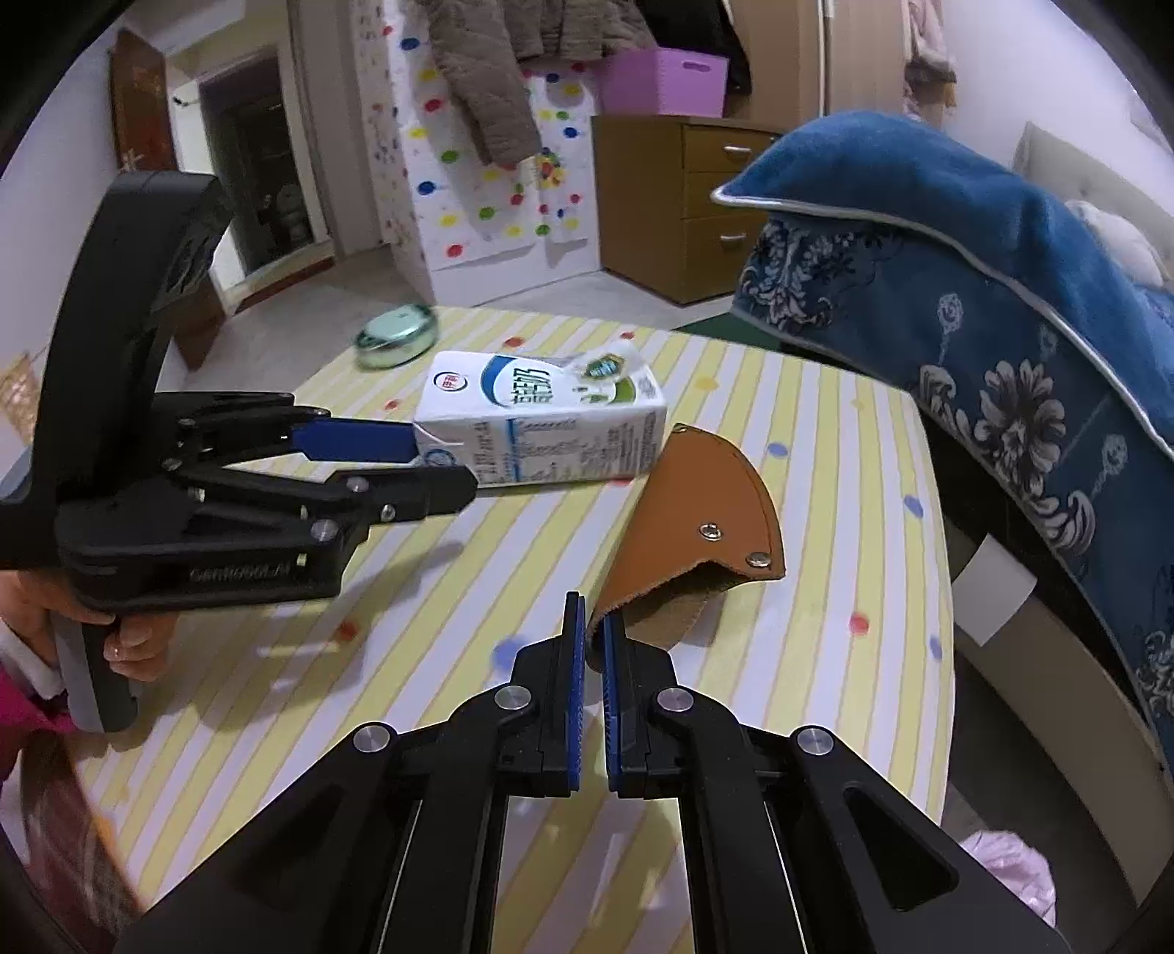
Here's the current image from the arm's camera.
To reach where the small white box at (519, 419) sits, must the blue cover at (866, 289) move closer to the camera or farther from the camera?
closer
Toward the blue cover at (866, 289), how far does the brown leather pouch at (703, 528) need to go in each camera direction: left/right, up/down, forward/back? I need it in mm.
right 214 millimetres, then up 201 millimetres, then forward 183 millimetres
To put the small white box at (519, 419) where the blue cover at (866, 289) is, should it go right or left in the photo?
right
